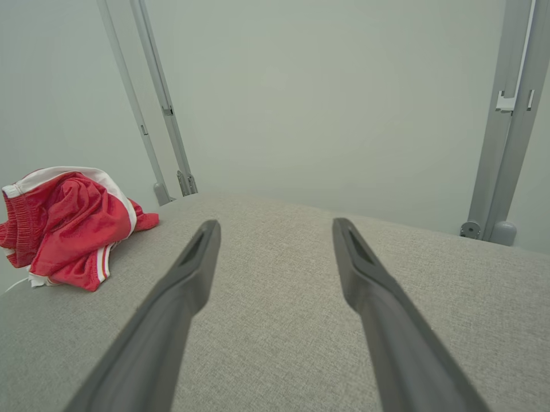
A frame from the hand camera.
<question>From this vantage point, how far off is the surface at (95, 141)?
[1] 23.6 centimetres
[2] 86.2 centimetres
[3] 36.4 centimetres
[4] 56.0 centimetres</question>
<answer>2</answer>
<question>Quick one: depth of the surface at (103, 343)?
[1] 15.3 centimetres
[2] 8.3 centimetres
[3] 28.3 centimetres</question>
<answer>3</answer>
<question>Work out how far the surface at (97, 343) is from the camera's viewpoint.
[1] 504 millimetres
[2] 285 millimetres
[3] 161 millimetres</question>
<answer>2</answer>
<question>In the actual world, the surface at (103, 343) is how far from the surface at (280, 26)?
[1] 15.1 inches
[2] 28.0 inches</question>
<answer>2</answer>
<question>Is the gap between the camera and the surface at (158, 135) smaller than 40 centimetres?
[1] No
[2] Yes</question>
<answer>1</answer>
